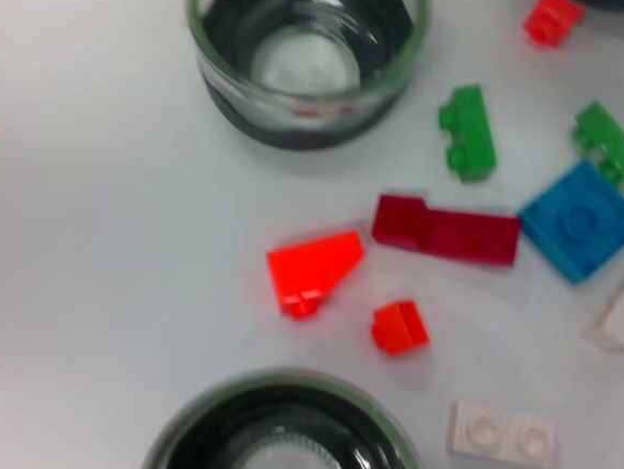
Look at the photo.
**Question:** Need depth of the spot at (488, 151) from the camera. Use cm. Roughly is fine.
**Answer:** 23 cm

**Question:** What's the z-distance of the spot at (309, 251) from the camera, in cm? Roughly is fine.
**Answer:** 22 cm

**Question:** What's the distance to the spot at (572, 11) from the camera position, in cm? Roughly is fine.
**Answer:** 24 cm

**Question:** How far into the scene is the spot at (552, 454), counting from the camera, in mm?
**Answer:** 207 mm

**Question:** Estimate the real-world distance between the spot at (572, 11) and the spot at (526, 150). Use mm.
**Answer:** 53 mm

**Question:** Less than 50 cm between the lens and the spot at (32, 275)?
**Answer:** yes

